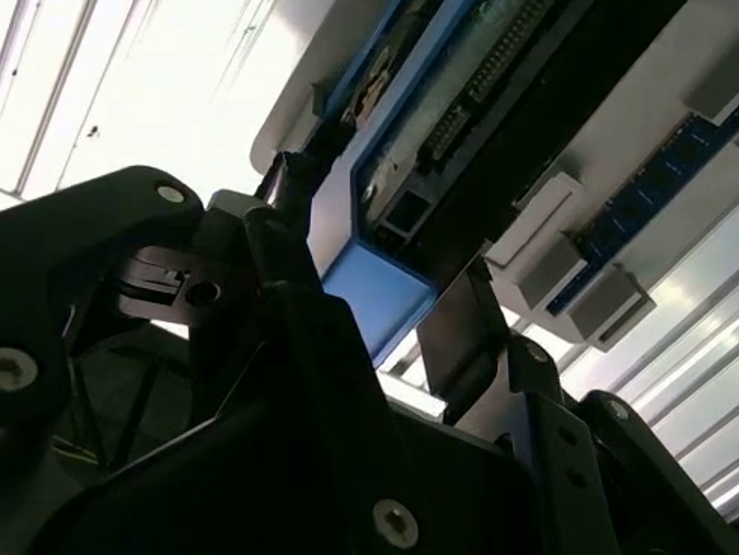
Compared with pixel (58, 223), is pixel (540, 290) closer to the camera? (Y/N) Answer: N
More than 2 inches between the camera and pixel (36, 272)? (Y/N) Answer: Y
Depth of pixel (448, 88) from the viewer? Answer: 5 inches
